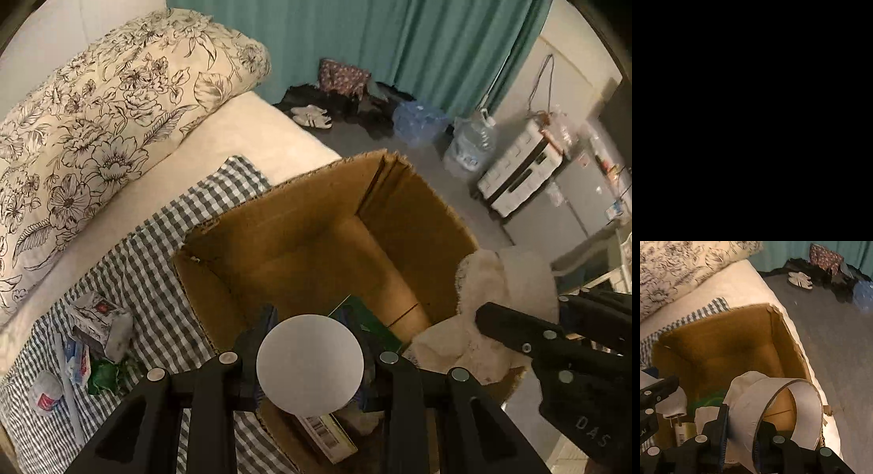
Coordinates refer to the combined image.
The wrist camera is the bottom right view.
(1) Could you check which is nearer to the camera, pixel (679, 305) or the box near (719, 321)?
A. pixel (679, 305)
B. the box near (719, 321)
Solution: B
(2) Let me know the depth of pixel (770, 455).
A. 4.3 inches
B. 2.7 inches
Solution: B
(3) Pixel (764, 391): less than 2 inches from camera?
A. No
B. Yes
Solution: A
